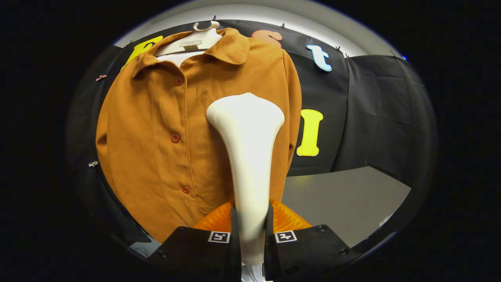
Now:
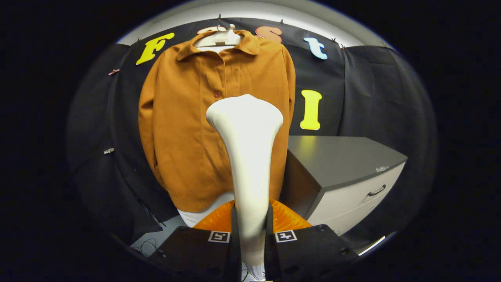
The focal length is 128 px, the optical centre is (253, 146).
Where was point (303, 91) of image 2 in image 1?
[302, 111]
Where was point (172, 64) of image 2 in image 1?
[127, 83]
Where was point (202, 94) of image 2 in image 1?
[155, 135]
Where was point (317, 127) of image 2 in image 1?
[315, 153]
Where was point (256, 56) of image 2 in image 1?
[240, 67]
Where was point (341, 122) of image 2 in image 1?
[341, 146]
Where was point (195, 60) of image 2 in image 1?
[149, 77]
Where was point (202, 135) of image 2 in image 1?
[162, 191]
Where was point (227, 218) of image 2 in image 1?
on the gripper
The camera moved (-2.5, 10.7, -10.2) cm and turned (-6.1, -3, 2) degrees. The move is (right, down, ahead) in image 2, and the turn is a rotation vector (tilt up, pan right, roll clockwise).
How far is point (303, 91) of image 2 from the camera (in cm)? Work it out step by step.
Same point in image 1: (302, 111)
Lens distortion: too large to triangulate
Estimated depth ≈ 71.1 cm
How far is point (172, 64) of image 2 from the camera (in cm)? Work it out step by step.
Same point in image 1: (127, 83)
Lens distortion: too large to triangulate
Estimated depth ≈ 21.3 cm
